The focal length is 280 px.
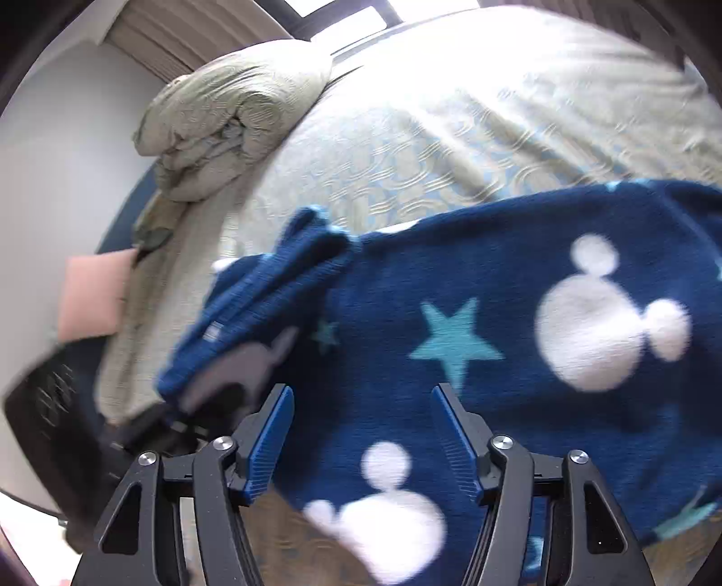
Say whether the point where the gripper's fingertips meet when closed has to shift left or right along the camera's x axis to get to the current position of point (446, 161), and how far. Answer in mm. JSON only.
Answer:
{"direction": "right", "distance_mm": 87}

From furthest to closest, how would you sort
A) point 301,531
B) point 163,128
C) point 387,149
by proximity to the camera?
1. point 163,128
2. point 387,149
3. point 301,531

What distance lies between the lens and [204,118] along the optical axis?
1.689 ft

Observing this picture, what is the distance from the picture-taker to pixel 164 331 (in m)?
0.574

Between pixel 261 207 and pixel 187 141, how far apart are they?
481 mm

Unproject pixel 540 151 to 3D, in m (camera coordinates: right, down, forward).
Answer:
(0.166, -0.153, 0.188)

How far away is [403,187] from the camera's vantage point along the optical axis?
0.269 m

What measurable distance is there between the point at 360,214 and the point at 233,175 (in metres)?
0.622

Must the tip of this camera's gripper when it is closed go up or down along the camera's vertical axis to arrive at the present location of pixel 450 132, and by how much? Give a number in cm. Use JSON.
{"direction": "up", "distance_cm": 25.1}

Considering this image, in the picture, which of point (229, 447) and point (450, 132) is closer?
point (229, 447)

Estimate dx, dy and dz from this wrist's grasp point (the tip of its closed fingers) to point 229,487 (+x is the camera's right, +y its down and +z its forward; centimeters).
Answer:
(-3.7, 1.0, -7.0)

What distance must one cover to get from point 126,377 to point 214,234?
21.90 inches

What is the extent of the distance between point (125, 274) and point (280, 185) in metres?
0.942

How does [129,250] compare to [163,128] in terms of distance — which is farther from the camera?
[129,250]

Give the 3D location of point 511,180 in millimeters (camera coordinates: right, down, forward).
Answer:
(129, -117, 197)

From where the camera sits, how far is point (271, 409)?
9.6cm

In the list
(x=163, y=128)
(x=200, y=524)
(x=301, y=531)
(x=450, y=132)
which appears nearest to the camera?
(x=200, y=524)

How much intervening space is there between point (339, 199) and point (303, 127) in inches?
16.53

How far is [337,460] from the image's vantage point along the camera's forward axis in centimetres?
16.4

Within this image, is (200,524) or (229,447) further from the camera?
(229,447)

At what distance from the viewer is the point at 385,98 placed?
0.406 metres

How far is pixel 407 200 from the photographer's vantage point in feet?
0.846

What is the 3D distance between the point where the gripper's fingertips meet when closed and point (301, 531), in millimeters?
143

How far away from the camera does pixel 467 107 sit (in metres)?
0.271

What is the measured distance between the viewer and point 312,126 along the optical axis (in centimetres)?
53.5

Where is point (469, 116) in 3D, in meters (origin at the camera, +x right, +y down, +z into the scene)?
(0.132, -0.244, 0.261)

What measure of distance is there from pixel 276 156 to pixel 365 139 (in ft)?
1.031
